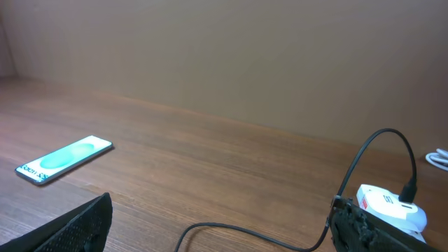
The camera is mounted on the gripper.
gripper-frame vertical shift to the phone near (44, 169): 14.9 centimeters down
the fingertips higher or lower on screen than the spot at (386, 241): higher
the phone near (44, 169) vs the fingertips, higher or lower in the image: higher
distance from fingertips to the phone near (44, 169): 40.6 centimeters
